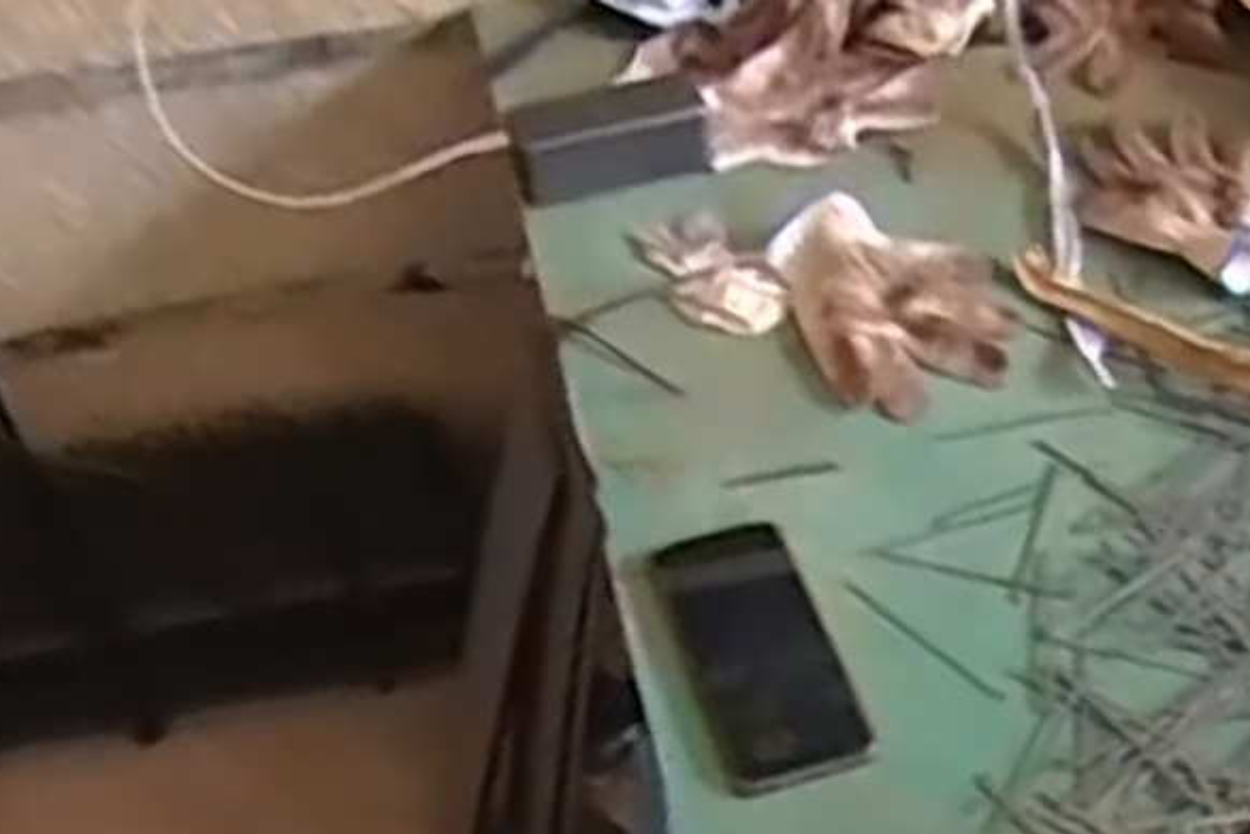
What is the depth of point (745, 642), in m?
0.854
